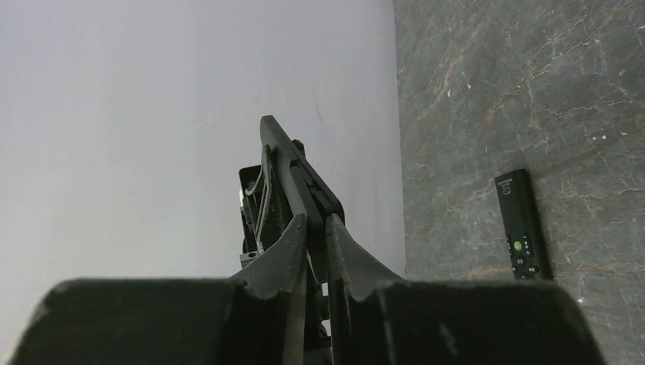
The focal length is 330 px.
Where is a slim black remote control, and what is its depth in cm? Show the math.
Location: (525, 239)
Endpoints: (505, 230), (539, 223)
Size in the image = √((539 − 505)² + (230 − 223)²) = 35 px
Real size ≈ 3.2 cm
Distance from the camera = focal length × real size / size in the image = 330 × 3.2 / 35 = 30.2 cm
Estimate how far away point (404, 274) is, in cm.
71.7
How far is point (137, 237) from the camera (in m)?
0.639
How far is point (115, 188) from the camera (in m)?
0.632
